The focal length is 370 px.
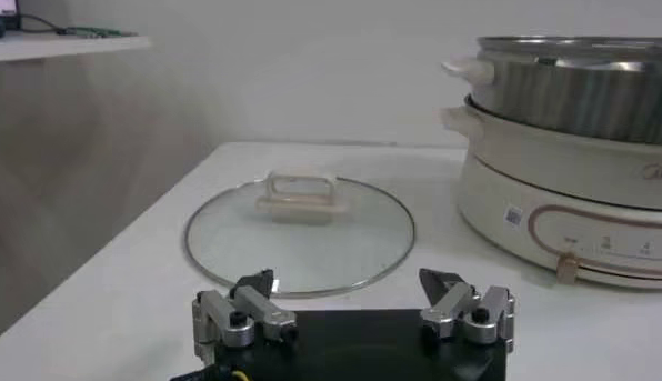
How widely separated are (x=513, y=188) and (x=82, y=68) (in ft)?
2.819

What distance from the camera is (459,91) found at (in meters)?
0.711

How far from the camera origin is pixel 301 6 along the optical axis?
67.9cm

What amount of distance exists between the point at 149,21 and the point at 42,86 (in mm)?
302

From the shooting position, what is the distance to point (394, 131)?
756 mm

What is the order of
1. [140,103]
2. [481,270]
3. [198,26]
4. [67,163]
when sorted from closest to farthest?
[481,270] → [198,26] → [140,103] → [67,163]

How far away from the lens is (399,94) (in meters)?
0.726

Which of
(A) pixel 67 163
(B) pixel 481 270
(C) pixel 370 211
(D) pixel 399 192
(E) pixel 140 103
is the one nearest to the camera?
(B) pixel 481 270

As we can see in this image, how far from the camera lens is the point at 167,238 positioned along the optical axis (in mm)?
436

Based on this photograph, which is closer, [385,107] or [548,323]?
[548,323]

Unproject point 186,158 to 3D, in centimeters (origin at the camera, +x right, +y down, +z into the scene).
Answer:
(-33.1, -7.3, 82.9)

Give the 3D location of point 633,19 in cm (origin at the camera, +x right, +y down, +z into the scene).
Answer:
(52.6, -29.7, 63.2)

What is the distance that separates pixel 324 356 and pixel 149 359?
8.17 inches

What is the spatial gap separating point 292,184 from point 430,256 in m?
0.202

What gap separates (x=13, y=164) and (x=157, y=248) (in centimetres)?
74.5

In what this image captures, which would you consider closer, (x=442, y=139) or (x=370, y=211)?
(x=370, y=211)

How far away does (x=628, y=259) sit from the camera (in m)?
0.324

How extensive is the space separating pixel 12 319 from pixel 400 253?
1.278m

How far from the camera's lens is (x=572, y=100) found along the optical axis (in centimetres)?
30.9

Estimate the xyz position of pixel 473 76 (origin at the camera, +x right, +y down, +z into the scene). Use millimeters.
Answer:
(152, -122, 387)

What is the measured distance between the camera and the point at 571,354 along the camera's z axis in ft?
0.949

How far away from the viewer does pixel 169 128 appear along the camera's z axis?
2.637 feet
